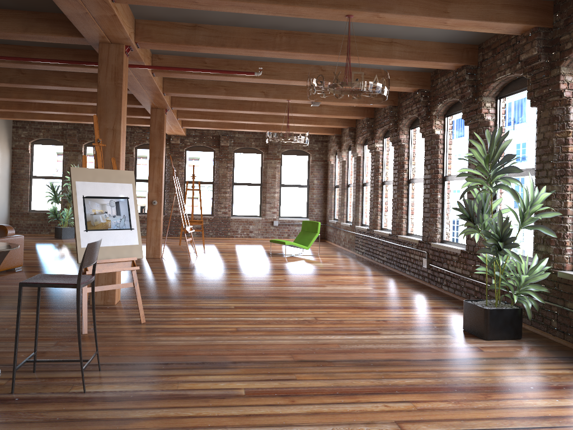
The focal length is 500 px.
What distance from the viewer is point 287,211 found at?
15.6 m

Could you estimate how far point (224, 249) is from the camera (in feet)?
39.8

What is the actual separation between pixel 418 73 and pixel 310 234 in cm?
489

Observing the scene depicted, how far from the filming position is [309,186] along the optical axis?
51.3 ft

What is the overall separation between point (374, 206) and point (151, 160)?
4809 millimetres

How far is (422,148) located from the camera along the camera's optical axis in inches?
344

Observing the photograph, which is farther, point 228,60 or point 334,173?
point 334,173

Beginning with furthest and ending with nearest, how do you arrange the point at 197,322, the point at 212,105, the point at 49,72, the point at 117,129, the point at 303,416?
1. the point at 212,105
2. the point at 49,72
3. the point at 117,129
4. the point at 197,322
5. the point at 303,416

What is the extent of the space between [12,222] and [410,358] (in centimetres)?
1358

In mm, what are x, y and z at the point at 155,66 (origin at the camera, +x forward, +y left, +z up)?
(6708, 1768, 1693)

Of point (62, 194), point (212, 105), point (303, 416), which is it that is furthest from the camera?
point (62, 194)

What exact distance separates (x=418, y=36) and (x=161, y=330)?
457 cm

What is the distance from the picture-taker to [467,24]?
5.01 metres

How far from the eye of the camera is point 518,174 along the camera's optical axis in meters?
5.84

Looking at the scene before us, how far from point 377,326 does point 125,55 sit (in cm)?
427

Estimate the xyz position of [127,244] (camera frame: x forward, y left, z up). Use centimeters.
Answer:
(511, 164, -54)

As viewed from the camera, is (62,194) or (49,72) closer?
(49,72)

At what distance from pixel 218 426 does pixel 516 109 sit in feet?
16.5

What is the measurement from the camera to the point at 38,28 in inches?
226

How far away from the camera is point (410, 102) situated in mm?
8756

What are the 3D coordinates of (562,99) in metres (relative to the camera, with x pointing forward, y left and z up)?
(4.95, -2.75, 0.93)

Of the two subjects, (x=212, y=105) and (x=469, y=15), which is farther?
(x=212, y=105)

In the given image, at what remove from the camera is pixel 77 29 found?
579 cm
